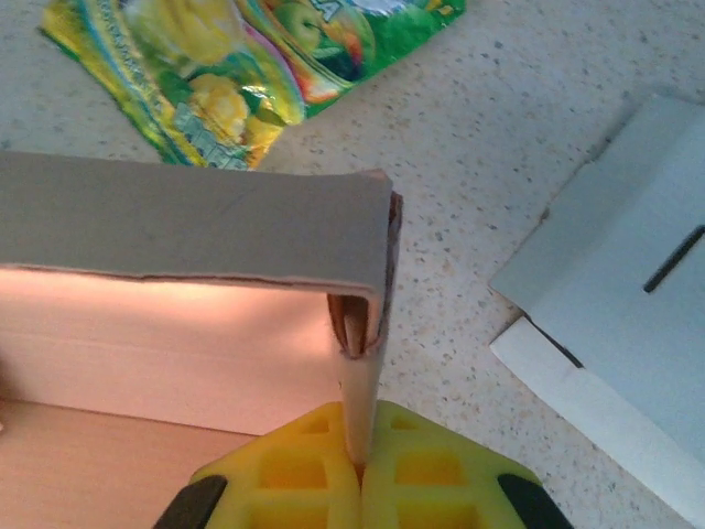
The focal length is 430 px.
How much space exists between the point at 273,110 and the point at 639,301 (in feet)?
0.61

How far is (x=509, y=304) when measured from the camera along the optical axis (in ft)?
0.72

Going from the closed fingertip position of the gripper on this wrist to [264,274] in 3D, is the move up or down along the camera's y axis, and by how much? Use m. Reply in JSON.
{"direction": "up", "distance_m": 0.034}

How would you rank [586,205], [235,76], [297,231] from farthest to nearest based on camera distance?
1. [586,205]
2. [235,76]
3. [297,231]

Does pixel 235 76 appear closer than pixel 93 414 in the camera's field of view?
No

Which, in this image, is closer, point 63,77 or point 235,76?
point 235,76

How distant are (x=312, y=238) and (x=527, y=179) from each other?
187mm

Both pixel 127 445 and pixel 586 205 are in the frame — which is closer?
pixel 127 445

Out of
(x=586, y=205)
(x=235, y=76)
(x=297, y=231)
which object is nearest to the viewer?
(x=297, y=231)

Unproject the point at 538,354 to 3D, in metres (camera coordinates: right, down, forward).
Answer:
(0.089, 0.041, 0.208)

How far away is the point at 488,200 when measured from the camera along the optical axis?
22.0 cm

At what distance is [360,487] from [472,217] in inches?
7.05

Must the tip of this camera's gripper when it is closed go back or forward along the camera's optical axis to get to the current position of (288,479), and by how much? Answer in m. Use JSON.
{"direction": "back", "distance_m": 0.021}

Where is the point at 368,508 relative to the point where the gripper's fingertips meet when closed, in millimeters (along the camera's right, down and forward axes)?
(0, -3, -37)

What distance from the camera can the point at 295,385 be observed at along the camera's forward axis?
138 mm

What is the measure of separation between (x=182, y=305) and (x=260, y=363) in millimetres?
29

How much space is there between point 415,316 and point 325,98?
0.11 metres

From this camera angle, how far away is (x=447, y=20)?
0.20 metres

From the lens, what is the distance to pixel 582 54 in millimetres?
225

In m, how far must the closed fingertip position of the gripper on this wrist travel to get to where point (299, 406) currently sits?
0.06

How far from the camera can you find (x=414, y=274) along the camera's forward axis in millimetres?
217

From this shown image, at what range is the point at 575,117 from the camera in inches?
8.79

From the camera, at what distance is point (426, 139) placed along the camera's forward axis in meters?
0.22

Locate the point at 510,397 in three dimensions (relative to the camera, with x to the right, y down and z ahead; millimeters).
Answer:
(79, 65, 216)

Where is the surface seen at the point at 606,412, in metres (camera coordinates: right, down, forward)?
(0.120, 0.068, 0.203)

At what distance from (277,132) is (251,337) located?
0.10 meters

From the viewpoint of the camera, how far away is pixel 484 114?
0.728ft
